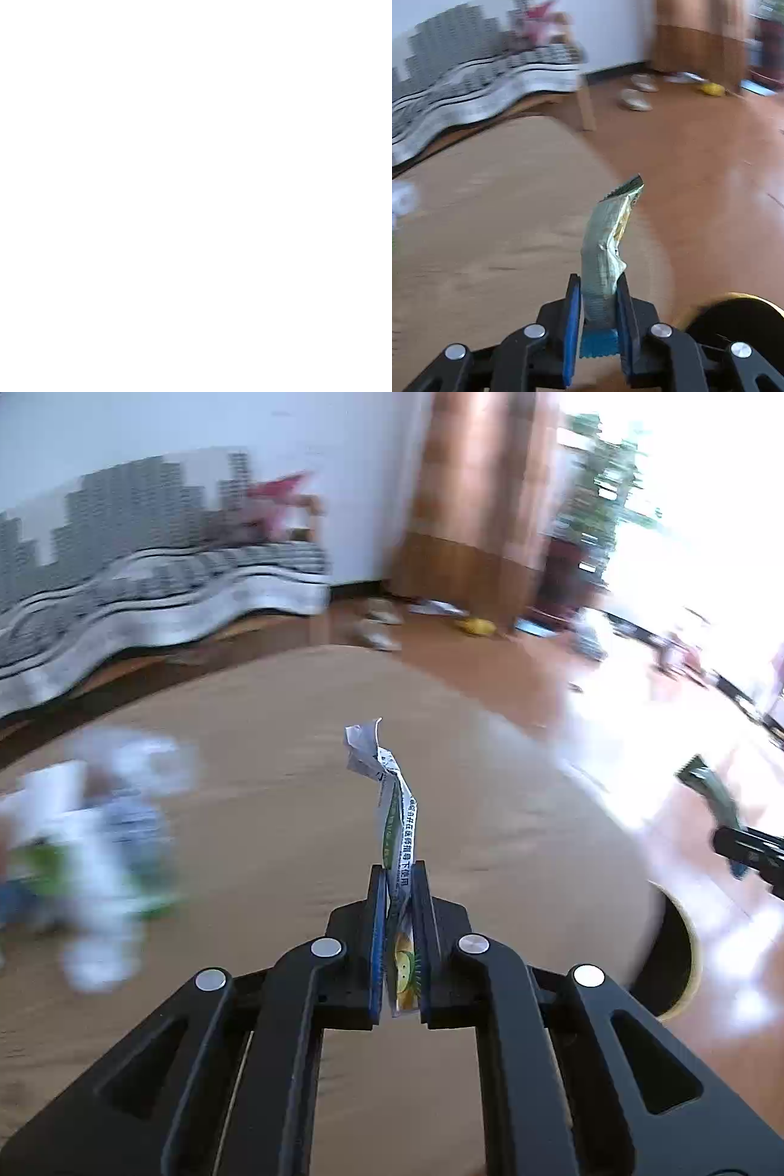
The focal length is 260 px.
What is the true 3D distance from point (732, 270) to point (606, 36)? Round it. 187 cm
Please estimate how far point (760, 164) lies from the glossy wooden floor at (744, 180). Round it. 16 cm
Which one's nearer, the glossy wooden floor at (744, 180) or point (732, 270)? point (732, 270)
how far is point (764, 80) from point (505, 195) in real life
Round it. 217 cm
